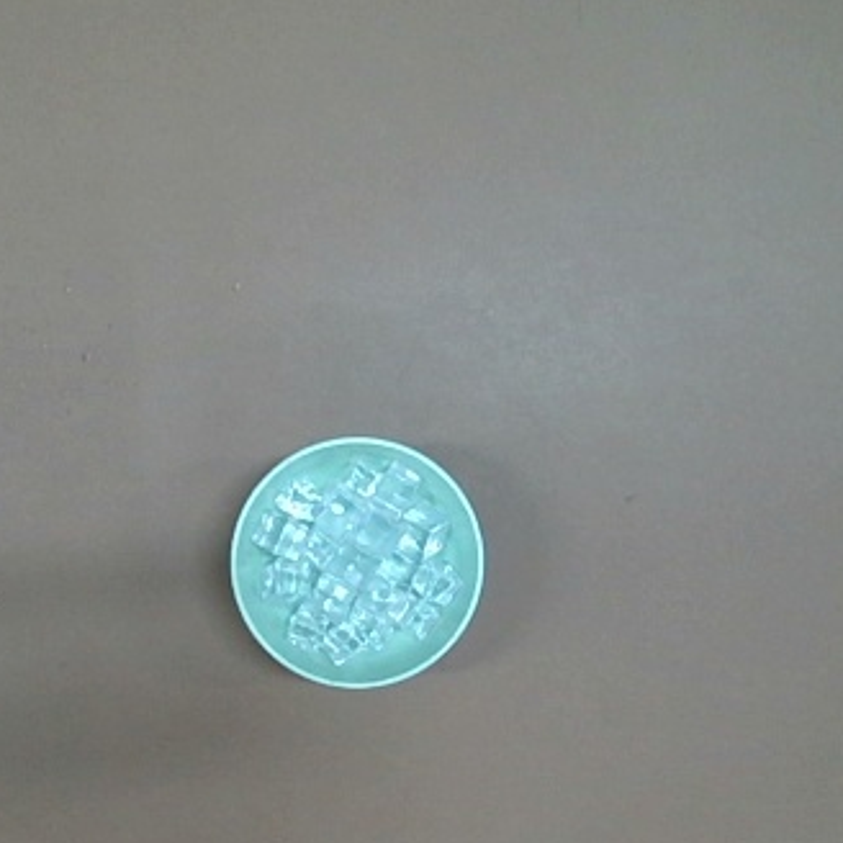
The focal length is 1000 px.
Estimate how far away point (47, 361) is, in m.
0.564
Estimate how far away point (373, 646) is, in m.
0.557
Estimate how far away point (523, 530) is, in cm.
57.8
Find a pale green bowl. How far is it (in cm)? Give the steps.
Location: (240, 571)
Edge pixels: (230, 562), (484, 562)
Size in pixels = 484 - 230 = 254 px
Actual size ~ 13.7 cm
Depth = focal length * actual size / size in pixels = 1000 * 13.7 / 254 = 53.9 cm
